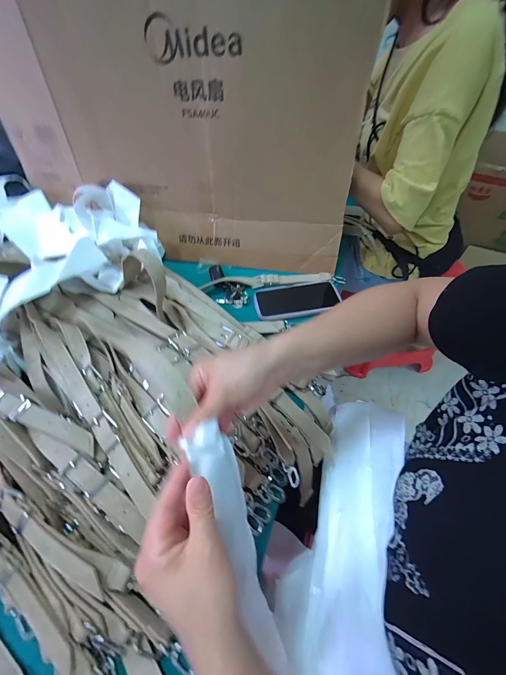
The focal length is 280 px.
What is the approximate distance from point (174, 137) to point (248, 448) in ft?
2.01

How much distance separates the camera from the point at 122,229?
1.968ft

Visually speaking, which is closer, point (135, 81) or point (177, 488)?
point (177, 488)

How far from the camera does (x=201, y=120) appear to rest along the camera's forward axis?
52.8cm

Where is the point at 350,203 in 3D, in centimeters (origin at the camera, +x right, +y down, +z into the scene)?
(25.5, -35.0, 74.0)

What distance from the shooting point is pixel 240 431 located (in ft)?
1.24

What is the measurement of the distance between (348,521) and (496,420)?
0.23m

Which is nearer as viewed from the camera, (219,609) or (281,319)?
(219,609)

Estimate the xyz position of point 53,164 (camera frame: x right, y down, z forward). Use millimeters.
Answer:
(-465, -404, 659)

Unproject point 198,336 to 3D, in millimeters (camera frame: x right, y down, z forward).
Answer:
(-94, -2, 487)

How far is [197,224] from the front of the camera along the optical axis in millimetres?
641

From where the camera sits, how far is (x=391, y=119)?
0.54 meters

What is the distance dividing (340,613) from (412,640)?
133 mm

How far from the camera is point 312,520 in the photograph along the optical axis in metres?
0.54

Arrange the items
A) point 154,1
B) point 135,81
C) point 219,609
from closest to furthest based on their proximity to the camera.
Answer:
1. point 219,609
2. point 154,1
3. point 135,81

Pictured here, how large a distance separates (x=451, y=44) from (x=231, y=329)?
1.752ft

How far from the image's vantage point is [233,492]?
0.27 meters

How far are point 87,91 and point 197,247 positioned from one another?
34.9 cm

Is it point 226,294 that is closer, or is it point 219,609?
point 219,609

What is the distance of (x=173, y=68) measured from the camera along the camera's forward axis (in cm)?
49.5

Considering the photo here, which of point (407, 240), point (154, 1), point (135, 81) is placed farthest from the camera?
point (407, 240)

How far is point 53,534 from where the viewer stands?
295 mm

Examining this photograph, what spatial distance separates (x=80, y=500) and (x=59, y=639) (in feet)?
0.39
